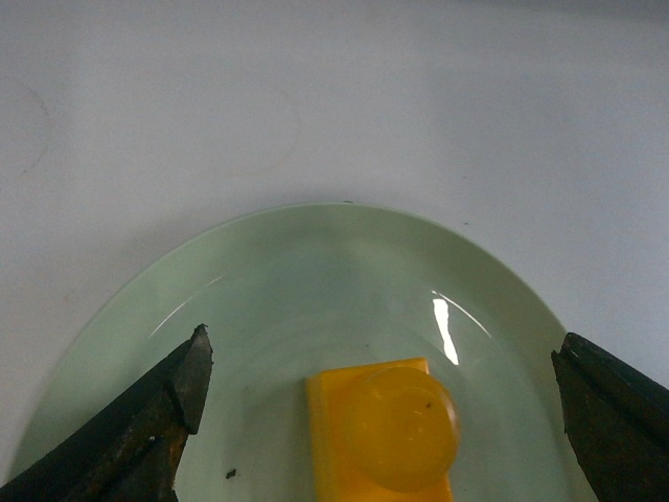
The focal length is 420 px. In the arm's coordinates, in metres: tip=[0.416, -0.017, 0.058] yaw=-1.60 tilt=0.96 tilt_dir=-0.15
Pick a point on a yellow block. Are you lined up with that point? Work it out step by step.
Yellow block: pixel (387, 429)
Spot straight below the gripper: (378, 356)
Offset right in the image ≈ -0.001 m
Offset up in the image ≈ -0.016 m
Image right, in the arm's axes = (cos(yaw), sin(yaw)) = (cos(-1.60), sin(-1.60)) = (-0.029, -1.000)
Image up, in the arm's axes = (-sin(yaw), cos(yaw)) = (1.000, -0.029)
Move = offset right × image right + offset up × image up = -0.001 × (-0.029, -1.000) + (-0.016) × (1.000, -0.029) = (-0.016, 0.001) m
Target = tip + move = (0.416, -0.017) + (-0.016, 0.001) = (0.400, -0.016) m
Distance to move = √((-0.016)² + 0.001²) = 0.016 m
Lined up (within 0.02 m)? 0.016 < 0.02, so yes
